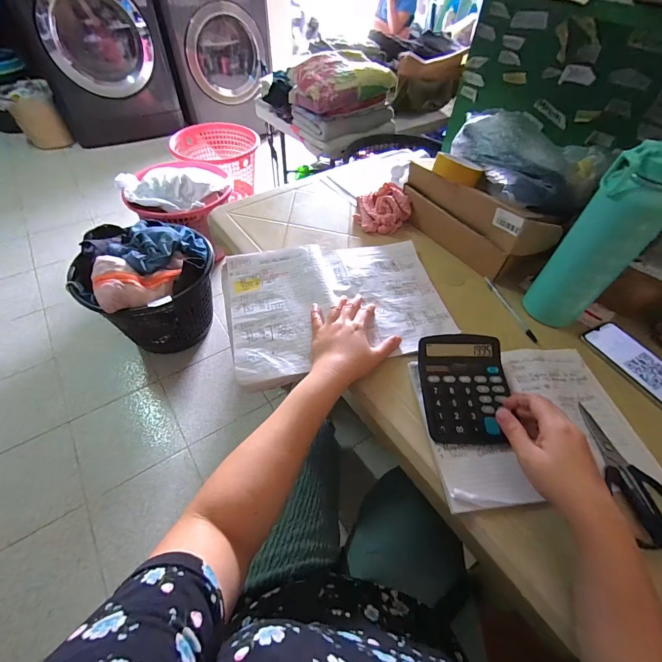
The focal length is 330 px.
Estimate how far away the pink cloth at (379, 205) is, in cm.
69.7
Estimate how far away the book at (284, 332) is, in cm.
56.3
